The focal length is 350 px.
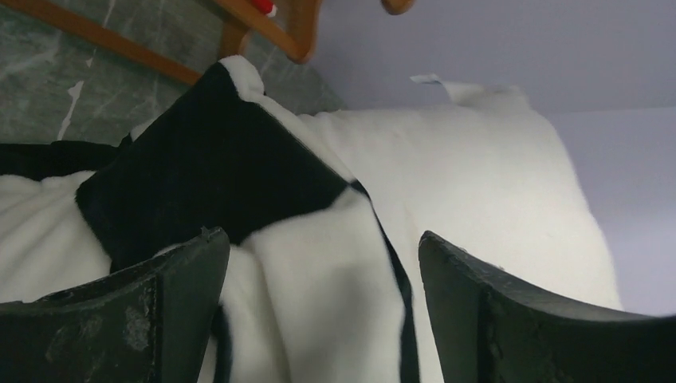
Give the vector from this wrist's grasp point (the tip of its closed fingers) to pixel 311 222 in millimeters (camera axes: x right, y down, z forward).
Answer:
(-9, -1, 49)

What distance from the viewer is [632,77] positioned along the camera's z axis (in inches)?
23.03

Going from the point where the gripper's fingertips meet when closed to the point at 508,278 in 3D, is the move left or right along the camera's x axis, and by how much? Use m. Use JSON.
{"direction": "right", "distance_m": 0.051}

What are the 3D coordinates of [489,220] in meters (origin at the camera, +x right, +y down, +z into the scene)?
(0.109, 0.019, 0.246)

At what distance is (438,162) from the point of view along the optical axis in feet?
0.843

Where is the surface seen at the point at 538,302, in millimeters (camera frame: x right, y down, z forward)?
(43, 23, 73)

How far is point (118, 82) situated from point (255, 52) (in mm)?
256

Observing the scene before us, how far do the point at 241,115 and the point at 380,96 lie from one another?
2.069ft

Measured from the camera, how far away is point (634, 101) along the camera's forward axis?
2.073 ft

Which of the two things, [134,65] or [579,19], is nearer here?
[134,65]

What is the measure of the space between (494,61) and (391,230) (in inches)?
21.44

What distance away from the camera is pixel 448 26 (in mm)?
573

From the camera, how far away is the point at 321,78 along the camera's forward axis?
783mm

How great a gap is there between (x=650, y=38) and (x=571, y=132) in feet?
0.691

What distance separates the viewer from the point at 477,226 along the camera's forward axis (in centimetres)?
24.3

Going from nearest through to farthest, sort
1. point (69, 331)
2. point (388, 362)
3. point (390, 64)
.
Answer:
point (69, 331), point (388, 362), point (390, 64)

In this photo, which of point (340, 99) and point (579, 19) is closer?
point (579, 19)

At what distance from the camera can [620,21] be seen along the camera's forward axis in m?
0.497

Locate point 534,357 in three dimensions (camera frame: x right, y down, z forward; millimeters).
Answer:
(36, 30, 62)

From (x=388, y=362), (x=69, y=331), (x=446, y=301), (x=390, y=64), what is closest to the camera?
(x=69, y=331)

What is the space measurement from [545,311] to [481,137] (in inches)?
9.22

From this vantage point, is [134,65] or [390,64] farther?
[390,64]

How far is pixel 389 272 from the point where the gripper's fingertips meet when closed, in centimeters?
5.8

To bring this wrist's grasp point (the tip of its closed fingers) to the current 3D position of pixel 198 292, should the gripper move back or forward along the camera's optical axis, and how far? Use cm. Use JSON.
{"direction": "back", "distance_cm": 3.3}

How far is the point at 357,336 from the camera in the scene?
0.577ft

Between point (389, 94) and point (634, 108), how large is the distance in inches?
18.65

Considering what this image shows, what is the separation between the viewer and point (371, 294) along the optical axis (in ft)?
0.599
